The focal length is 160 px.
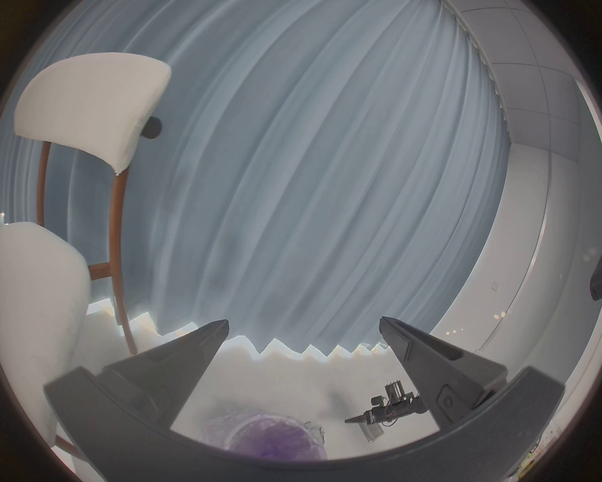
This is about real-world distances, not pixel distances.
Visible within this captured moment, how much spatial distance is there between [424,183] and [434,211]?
0.162 metres

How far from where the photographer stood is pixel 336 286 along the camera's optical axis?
0.642m

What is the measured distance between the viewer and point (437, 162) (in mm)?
549

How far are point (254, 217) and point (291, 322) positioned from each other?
0.537m

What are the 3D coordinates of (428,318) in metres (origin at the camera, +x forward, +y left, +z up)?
(1.139, -1.128, -0.679)

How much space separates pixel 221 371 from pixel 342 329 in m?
0.587

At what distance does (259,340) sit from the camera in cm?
62.9

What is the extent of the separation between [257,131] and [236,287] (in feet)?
1.484

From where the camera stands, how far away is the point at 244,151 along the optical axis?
391 mm

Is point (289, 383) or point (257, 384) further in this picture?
point (289, 383)

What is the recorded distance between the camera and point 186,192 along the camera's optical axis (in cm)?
32.6

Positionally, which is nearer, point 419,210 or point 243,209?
point 243,209

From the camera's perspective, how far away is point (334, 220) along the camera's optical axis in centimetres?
50.5

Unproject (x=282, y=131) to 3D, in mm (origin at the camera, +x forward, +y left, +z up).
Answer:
(391, 52, 304)

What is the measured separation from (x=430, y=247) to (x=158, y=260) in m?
1.173

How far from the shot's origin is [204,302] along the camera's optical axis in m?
0.535

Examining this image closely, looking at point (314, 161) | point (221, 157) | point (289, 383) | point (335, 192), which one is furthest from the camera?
point (289, 383)

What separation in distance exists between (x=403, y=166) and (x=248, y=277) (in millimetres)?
679

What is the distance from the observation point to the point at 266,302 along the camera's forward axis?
0.612 metres

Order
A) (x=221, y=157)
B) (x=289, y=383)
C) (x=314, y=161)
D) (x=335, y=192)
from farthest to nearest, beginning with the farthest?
(x=289, y=383)
(x=335, y=192)
(x=314, y=161)
(x=221, y=157)

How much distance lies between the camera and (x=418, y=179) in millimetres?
549

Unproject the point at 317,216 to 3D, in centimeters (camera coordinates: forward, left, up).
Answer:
(52.1, -5.2, 8.2)

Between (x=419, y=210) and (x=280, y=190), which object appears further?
(x=419, y=210)
